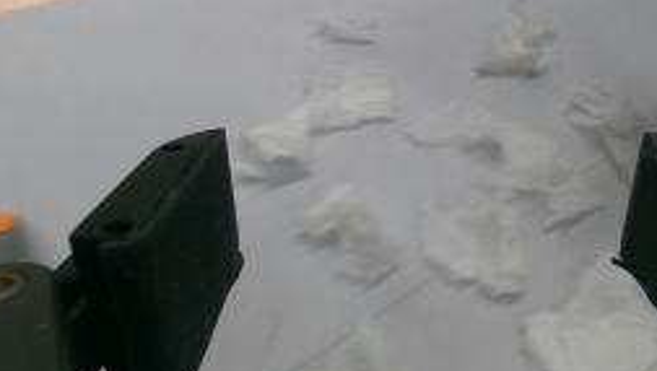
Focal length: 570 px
Depth to the paper scraps seen at x=471, y=237, please.
24.9 centimeters
The point at x=396, y=14: how much farther than the point at x=193, y=320?
30.2 centimeters
What's the distance from my viewpoint to the point at x=414, y=73?
34.2 centimeters
Is the gap between the camera and the point at x=357, y=115 smaller than 20 centimeters? (Y/N)
N
Can you tell how far the point at x=460, y=263 is from the camera?
24.0 centimeters
Depth estimate for the point at x=227, y=221, please.
10.6 centimeters
